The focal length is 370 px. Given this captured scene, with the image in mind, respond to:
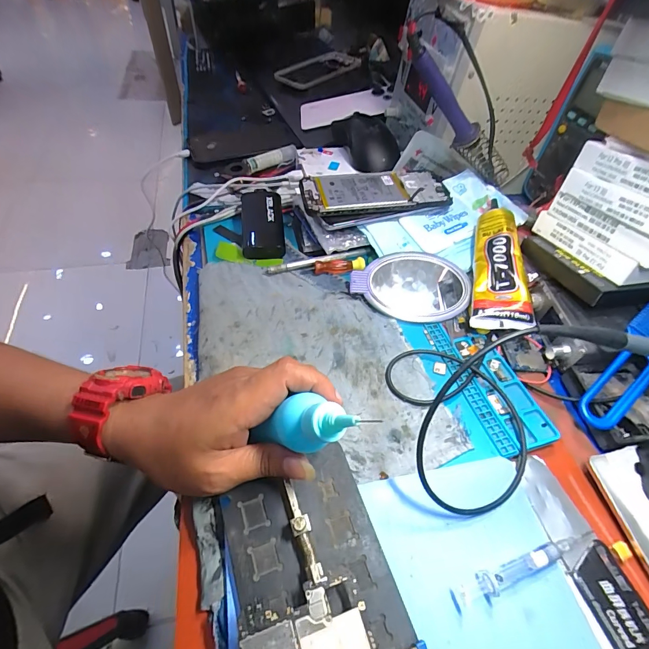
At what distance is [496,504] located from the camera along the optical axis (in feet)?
0.839

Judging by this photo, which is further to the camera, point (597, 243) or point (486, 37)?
point (486, 37)

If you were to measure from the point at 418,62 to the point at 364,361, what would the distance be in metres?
0.327

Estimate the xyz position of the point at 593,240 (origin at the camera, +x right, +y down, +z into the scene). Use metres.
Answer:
(0.251, -0.078, 0.342)

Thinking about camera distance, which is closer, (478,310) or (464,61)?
(478,310)

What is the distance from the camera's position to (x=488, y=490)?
26.0 cm

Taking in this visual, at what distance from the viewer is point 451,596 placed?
0.225 meters

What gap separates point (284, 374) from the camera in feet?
0.730

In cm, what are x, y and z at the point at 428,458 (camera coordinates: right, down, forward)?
(7.8, 10.1, 27.6)

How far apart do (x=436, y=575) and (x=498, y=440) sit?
11.0cm

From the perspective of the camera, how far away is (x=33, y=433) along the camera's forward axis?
27.9 centimetres

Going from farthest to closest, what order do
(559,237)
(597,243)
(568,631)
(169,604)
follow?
(169,604)
(559,237)
(597,243)
(568,631)

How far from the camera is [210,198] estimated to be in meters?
0.480

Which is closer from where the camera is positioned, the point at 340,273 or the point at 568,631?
the point at 568,631

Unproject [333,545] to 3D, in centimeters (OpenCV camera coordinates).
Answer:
(0.6, 13.8, 22.9)

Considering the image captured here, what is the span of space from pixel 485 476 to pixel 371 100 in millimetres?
630

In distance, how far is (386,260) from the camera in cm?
39.1

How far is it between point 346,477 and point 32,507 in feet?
1.253

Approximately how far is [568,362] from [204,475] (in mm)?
321

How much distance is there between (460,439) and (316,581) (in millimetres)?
147

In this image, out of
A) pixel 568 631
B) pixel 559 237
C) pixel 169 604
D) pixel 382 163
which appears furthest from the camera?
pixel 169 604

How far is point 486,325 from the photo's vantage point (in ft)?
1.135

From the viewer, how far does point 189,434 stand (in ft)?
0.725
